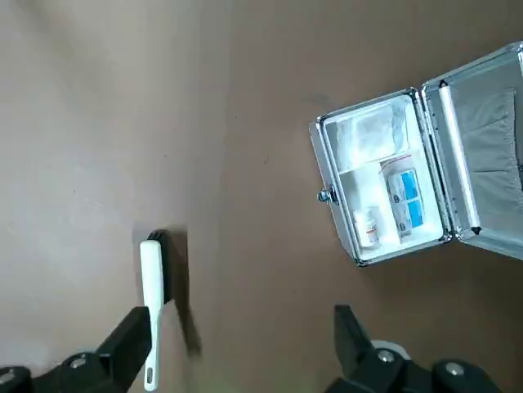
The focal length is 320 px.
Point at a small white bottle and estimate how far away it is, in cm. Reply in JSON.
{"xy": [364, 216], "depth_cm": 50.6}
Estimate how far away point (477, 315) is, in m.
0.632
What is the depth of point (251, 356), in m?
0.657
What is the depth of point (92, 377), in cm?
8.9
